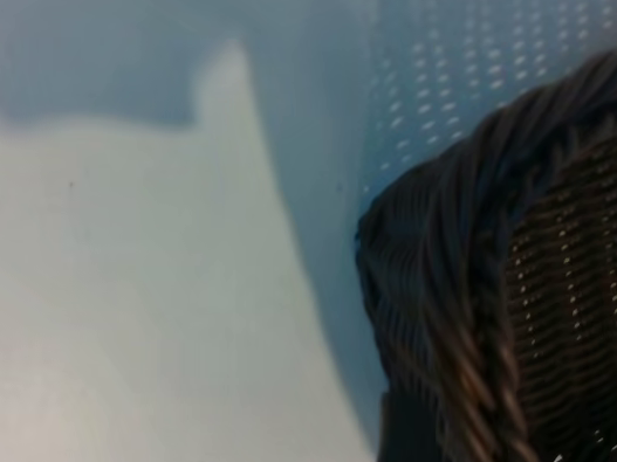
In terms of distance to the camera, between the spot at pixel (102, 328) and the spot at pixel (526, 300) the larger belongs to the spot at pixel (526, 300).
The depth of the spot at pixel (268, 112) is nineteen centimetres.
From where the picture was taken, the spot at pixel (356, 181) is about twenty-one centimetres away.
